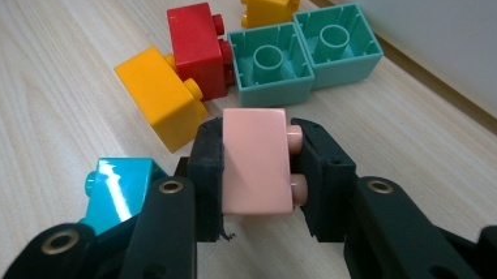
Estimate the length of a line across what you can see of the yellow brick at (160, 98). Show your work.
Actual size ≈ 2.2 cm
Edges: (142, 111), (189, 79)
Size in pixels = sqrt((189 - 142)^2 + (111 - 79)^2) = 57 px
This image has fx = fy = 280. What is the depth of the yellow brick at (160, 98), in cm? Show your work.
Depth = focal length * actual size / size in pixels = 280 * 2.2 / 57 = 10.8 cm
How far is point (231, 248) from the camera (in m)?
0.110
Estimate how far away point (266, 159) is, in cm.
8.5
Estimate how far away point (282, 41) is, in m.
0.134
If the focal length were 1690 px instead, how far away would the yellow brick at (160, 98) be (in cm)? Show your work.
Depth = focal length * actual size / size in pixels = 1690 * 2.2 / 57 = 65.2 cm
